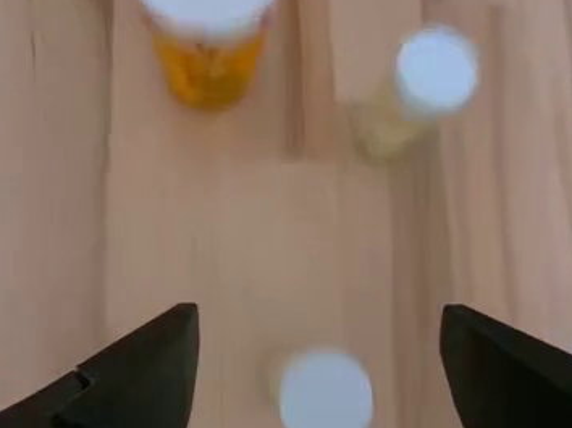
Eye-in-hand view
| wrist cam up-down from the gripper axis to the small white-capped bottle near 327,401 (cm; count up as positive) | -3.7 |
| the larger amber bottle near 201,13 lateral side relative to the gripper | left |
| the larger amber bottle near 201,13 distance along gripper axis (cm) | 6.9 |
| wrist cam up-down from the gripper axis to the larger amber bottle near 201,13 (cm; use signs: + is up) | +6.2 |
